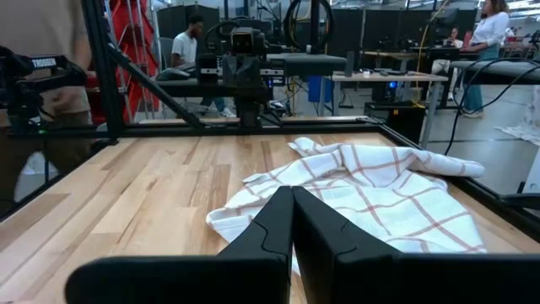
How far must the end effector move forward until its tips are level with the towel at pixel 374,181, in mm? 339 mm
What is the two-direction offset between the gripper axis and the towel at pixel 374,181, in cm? right 17.5 cm, down 16.2 cm
